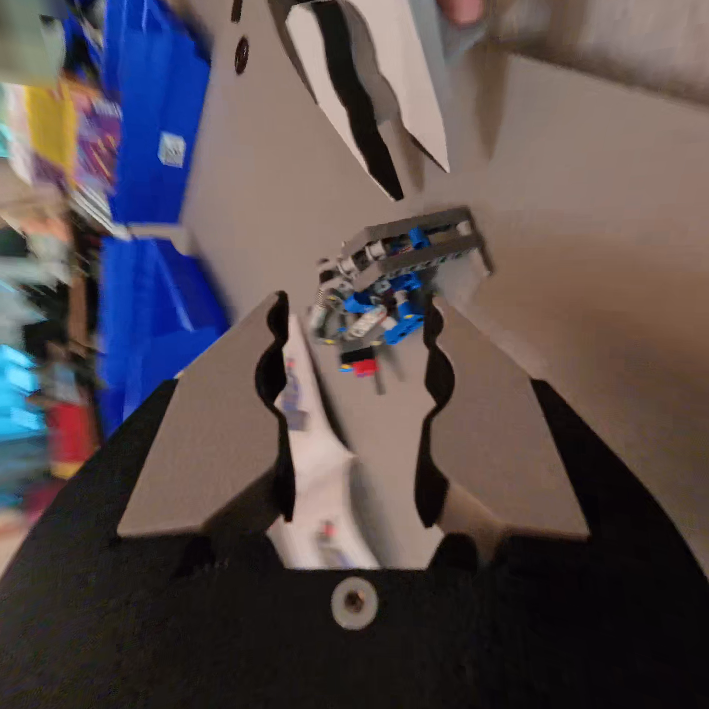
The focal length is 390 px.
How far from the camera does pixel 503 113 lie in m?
0.176

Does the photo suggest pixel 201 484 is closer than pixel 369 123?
Yes

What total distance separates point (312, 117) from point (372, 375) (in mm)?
211

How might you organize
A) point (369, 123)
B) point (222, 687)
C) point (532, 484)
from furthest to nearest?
point (369, 123)
point (532, 484)
point (222, 687)

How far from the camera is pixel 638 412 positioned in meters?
0.146

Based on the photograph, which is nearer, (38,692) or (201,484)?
(38,692)

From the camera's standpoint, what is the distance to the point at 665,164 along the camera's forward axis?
0.433 ft

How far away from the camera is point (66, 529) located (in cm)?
6.4

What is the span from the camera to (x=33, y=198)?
88.6cm

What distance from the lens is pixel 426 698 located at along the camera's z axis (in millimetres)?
44

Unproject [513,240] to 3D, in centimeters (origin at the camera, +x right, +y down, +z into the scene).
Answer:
(7.5, -5.3, 17.8)

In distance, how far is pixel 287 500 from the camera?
0.258 ft

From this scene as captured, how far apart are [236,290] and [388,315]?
0.902 ft

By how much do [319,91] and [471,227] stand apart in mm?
106

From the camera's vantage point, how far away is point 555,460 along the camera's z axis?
7.5 centimetres

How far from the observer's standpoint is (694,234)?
0.420 feet

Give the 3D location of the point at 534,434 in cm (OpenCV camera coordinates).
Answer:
(3.7, 1.6, 8.0)

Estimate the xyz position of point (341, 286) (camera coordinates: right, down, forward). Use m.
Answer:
(-0.007, -0.035, 0.197)

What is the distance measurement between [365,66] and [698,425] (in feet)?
0.696

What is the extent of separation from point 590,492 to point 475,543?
22 millimetres

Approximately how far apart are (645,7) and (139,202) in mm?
658

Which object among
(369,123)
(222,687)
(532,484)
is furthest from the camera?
(369,123)
